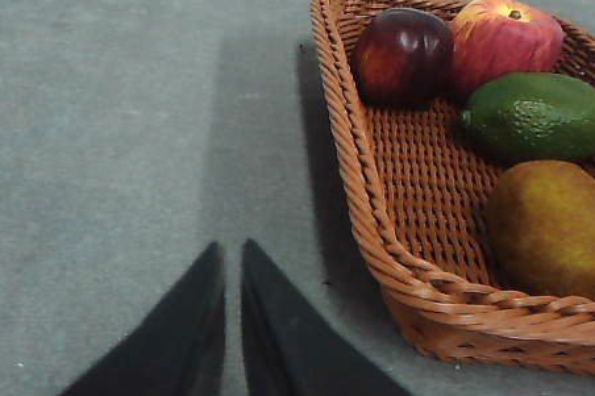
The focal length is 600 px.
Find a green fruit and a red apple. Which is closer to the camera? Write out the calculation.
Green fruit: at (523, 115), depth ≈ 33.3 cm
Red apple: at (503, 34), depth ≈ 37.1 cm
Compare the depths: 33.3 < 37.1
Closer to the camera: green fruit
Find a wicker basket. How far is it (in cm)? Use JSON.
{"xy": [417, 183], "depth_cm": 33.3}
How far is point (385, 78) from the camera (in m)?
0.377
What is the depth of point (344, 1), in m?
0.432
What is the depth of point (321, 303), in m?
0.264
